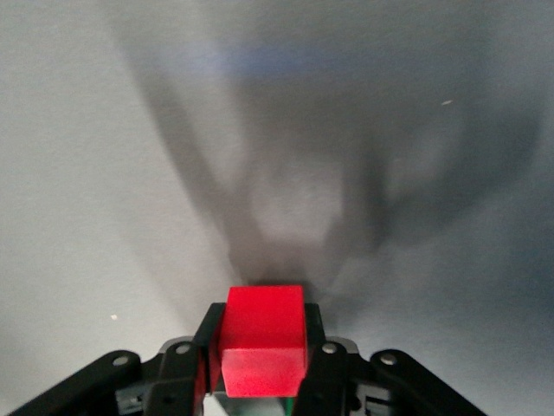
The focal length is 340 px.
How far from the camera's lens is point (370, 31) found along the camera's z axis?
0.326 feet

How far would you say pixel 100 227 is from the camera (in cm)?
15.9

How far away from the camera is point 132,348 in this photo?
0.727 ft

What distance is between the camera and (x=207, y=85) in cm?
11.5

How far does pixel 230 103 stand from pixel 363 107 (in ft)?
0.150

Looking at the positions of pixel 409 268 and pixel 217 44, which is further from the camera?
pixel 409 268

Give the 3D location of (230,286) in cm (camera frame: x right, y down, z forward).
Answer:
(-2.5, 4.0, 17.3)

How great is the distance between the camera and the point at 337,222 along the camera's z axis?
5.55 inches

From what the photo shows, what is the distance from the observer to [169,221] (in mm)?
152

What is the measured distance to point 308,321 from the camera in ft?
0.460

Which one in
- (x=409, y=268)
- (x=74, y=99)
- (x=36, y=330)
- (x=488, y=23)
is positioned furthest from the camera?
(x=36, y=330)

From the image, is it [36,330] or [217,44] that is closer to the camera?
[217,44]

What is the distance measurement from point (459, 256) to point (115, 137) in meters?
0.150

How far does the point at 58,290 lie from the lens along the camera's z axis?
193 millimetres

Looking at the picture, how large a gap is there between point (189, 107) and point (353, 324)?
0.135m

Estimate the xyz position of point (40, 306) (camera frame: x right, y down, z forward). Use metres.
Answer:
(-0.148, 0.060, 0.205)

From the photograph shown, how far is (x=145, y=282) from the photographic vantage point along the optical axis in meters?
0.179

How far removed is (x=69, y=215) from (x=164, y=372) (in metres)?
0.096

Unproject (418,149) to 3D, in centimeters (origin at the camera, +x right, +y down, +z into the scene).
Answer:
(4.9, -2.1, 11.8)

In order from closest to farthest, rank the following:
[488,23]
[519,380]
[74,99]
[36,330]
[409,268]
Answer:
[488,23], [74,99], [409,268], [519,380], [36,330]

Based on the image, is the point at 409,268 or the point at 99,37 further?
the point at 409,268

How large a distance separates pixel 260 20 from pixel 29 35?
7.8cm

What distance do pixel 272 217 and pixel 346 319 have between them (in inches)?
2.95
